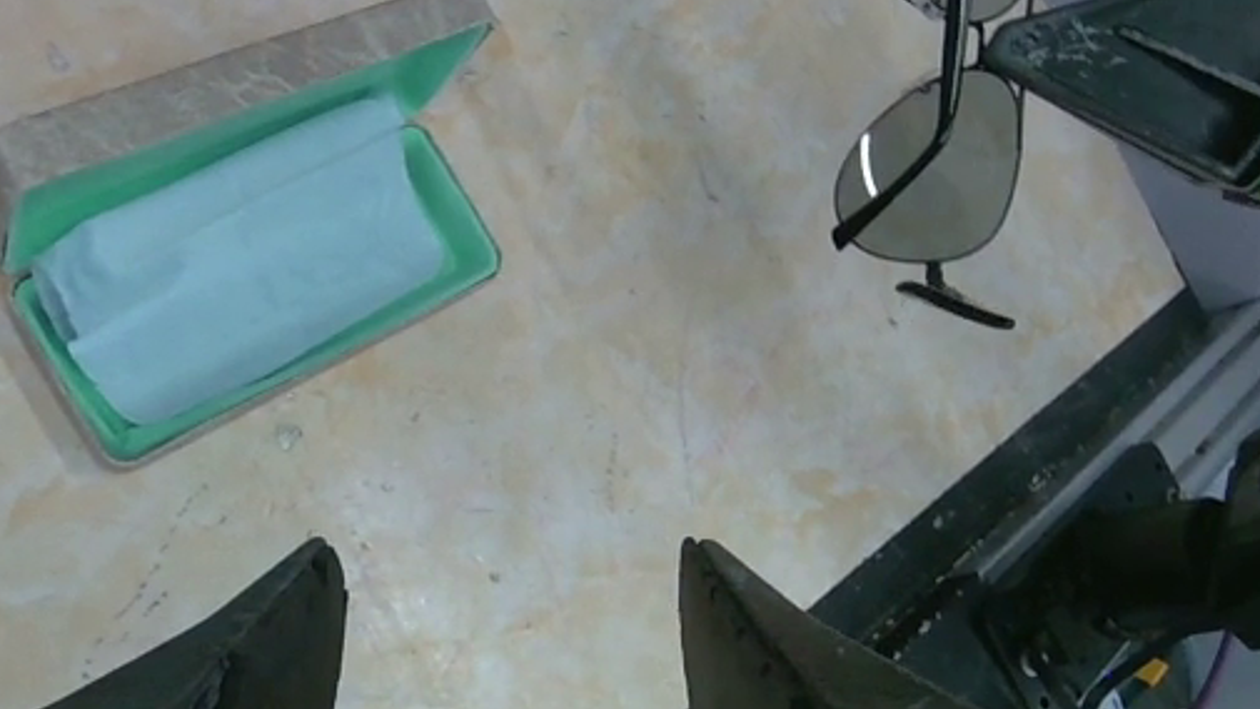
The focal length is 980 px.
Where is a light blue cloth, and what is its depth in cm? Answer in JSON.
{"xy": [180, 295], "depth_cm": 31.6}
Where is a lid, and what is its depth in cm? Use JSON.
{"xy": [71, 163], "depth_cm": 23.2}
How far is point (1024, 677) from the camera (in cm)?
46.4
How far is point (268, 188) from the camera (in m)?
0.319
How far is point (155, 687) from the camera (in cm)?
9.0
